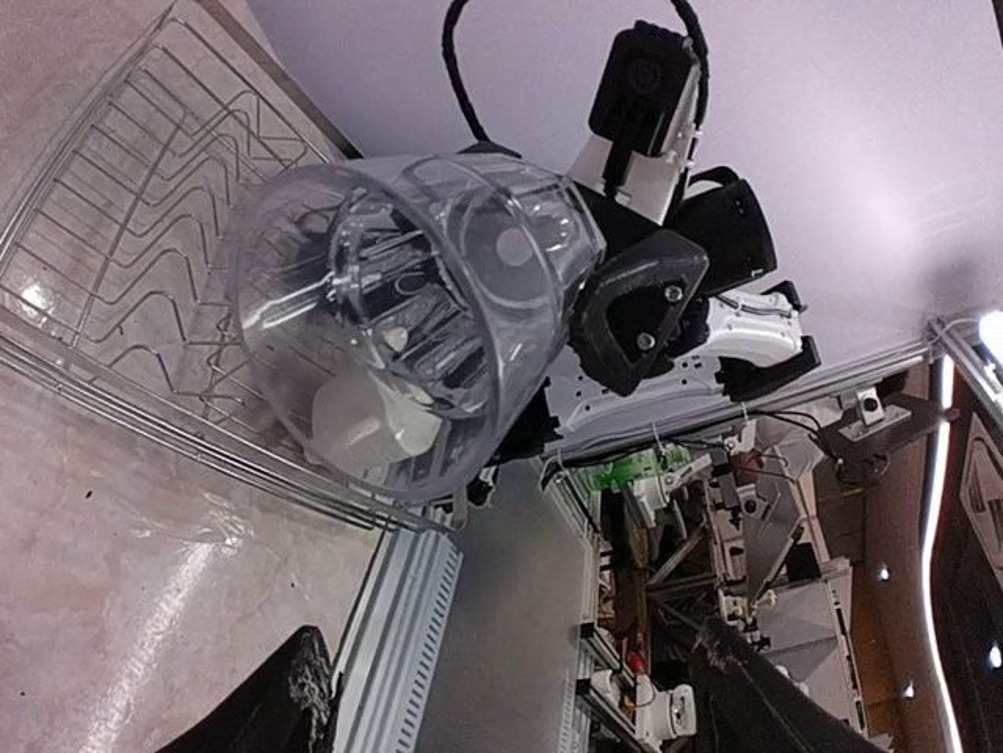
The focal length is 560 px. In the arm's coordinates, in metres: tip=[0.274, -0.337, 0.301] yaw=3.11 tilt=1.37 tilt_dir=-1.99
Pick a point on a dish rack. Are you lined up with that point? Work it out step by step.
Dish rack: at (113, 270)
Spot straight below the gripper: (37, 640)
Gap right in the picture ~ -0.049 m (measured parallel to the ground, though from here the point appears right of the landing spot)
Gap up in the picture ~ 0.245 m
Picture right, in the arm's axes = (cos(yaw), sin(yaw)) = (cos(3.11), sin(3.11)) = (-1.000, 0.032)
Picture up, in the arm's axes = (-sin(yaw), cos(yaw)) = (-0.032, -1.000)
Move = gap right * picture right + gap up * picture up = -0.049 * (-1.000, 0.032) + 0.245 * (-0.032, -1.000) = (0.041, -0.247) m
Goal = tip + move = (0.274, -0.337) + (0.041, -0.247) = (0.315, -0.584) m
Length of the move = sqrt(0.041**2 + (-0.247)**2) = 0.250 m
Lined up (within 0.02 m)? 0.250 >= 0.02, so no
